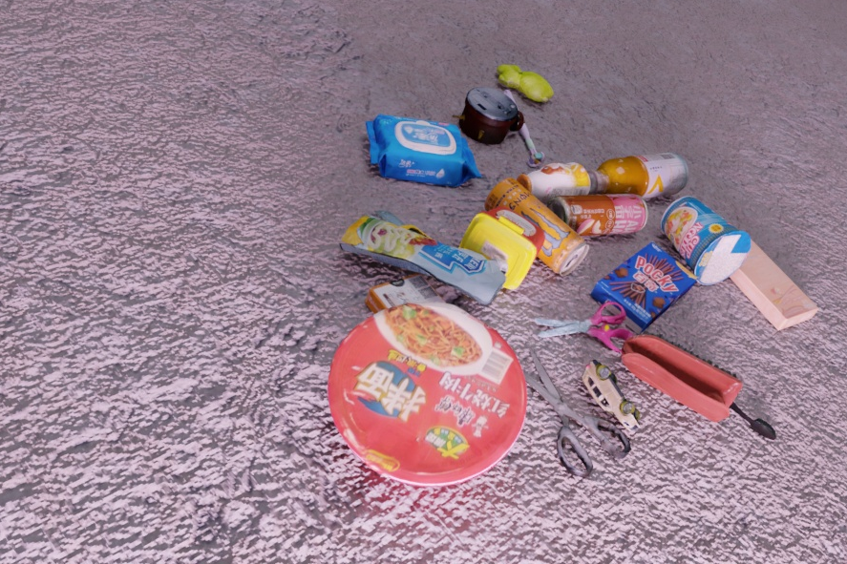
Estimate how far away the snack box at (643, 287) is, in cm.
118.6
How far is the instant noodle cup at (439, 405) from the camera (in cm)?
86.0
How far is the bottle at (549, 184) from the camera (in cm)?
124.7
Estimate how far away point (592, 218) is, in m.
1.21
